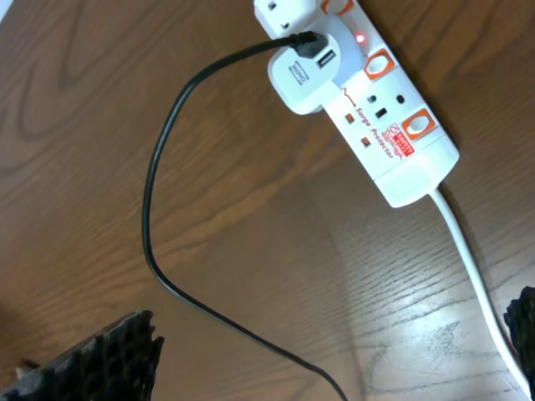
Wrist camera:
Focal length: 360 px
The separation between the fingertips and the white adapter at column 350, row 81 measures 22.4 centimeters.
